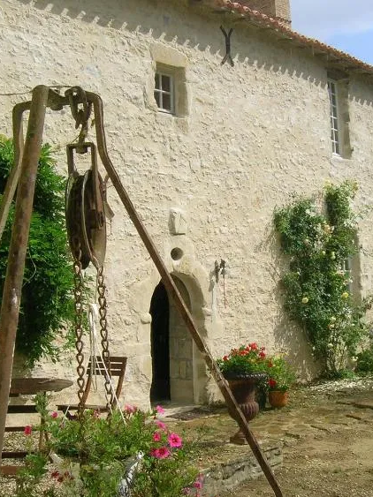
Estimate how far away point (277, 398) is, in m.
7.426
